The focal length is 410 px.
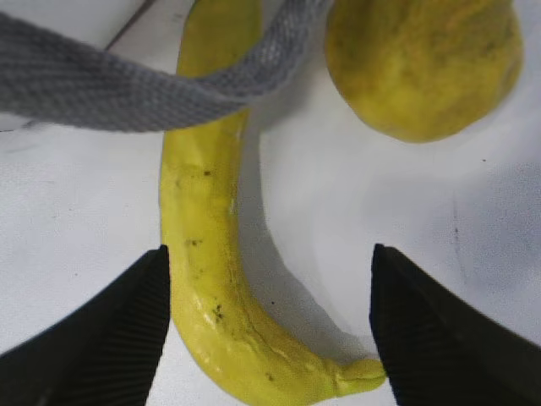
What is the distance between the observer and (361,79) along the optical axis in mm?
161

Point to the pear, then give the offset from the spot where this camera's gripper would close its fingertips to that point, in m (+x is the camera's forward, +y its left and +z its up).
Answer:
(423, 68), offset (0.024, -0.054, 0.067)

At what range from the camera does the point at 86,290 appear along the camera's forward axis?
0.735ft

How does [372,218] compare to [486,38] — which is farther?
[372,218]

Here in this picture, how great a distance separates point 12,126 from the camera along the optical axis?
0.712 ft

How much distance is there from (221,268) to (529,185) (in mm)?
159

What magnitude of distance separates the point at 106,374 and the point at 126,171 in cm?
15.3

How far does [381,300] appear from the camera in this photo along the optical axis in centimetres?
10.9

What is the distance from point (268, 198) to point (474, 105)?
105 millimetres

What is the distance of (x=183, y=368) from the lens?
0.741 feet

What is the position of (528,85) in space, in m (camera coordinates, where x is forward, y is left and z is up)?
(0.207, -0.127, 0.050)

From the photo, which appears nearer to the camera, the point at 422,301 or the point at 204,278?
the point at 422,301

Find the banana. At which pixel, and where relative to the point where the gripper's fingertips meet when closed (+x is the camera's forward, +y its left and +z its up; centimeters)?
(207, 245), offset (6.1, 2.7, 0.0)

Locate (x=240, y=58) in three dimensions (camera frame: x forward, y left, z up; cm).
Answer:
(17.5, 1.3, 5.4)

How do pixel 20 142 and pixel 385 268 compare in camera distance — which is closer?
pixel 385 268

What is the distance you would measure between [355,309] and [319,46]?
13.7 cm

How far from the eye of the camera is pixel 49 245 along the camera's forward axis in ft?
0.729

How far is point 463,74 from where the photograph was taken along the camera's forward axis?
0.144 metres

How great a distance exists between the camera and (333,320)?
22.1 centimetres
